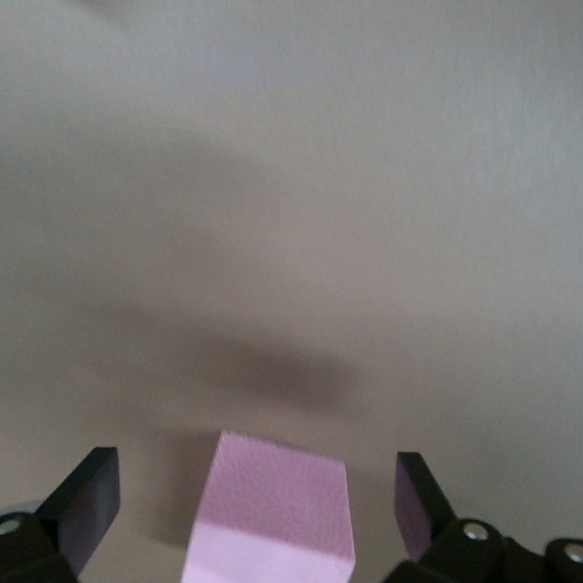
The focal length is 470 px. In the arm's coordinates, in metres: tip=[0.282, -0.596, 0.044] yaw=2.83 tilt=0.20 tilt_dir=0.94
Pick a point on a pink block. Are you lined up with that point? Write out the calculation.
Pink block: pixel (273, 508)
Where the gripper would land: (272, 401)
Gap right in the picture ≈ 0.004 m
Gap up in the picture ≈ -0.022 m
Picture right, in the arm's axes = (cos(yaw), sin(yaw)) = (cos(2.83), sin(2.83)) = (-0.952, 0.307)
Picture up, in the arm's axes = (-sin(yaw), cos(yaw)) = (-0.307, -0.952)
Move = gap right × picture right + gap up × picture up = 0.004 × (-0.952, 0.307) + (-0.022) × (-0.307, -0.952) = (0.003, 0.022) m
Goal = tip + move = (0.282, -0.596) + (0.003, 0.022) = (0.285, -0.574) m
Length of the move = √(0.003² + 0.022²) = 0.022 m
Lined up (within 0.02 m)? 0.022 ≥ 0.02, so no
